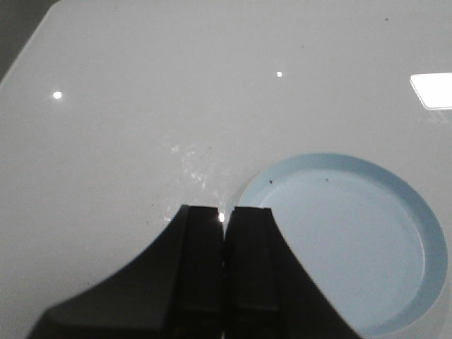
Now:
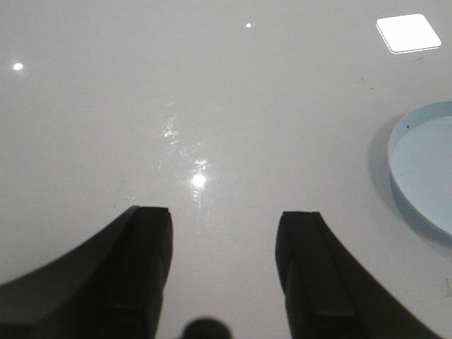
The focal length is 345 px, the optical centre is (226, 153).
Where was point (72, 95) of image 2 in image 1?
[114, 107]
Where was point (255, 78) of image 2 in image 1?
[306, 102]
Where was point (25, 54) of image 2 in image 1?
[71, 65]
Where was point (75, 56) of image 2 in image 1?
[121, 70]
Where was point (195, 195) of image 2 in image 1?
hidden
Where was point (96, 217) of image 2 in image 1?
[126, 233]
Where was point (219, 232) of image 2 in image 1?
hidden
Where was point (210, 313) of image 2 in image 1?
out of view
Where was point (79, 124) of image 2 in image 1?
[118, 135]
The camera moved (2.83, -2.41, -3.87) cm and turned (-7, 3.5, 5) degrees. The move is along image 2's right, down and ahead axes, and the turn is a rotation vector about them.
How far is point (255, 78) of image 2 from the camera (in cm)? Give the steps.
Same point in image 1: (306, 102)
Lens distortion: small
With the camera's turn undone = (306, 102) rotated by (7, -3.5, -5) degrees = (279, 53)
Disparity in y = 53 − 78 = -25 px
Pixels from centre = 53 − 153 = -100 px
Depth = (focal length × move down − pixels from centre × move ahead) ÷ disparity = (345 × (-2.41) − (-100) × (-3.87)) ÷ (-25) = (-831.45 − 387) ÷ (-25) = -1218.45 ÷ (-25) = 48.7 cm
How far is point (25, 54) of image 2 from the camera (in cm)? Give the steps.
Same point in image 1: (71, 65)
Lens distortion: small
With the camera's turn undone = (71, 65) rotated by (7, -3.5, -5) degrees = (29, 31)
Disparity in y = 31 − 54 = -23 px
Pixels from centre = 31 − 153 = -122 px
Depth = (focal length × move down − pixels from centre × move ahead) ÷ disparity = (345 × (-2.41) − (-122) × (-3.87)) ÷ (-23) = (-831.45 − 472.14) ÷ (-23) = -1303.59 ÷ (-23) = 56.7 cm
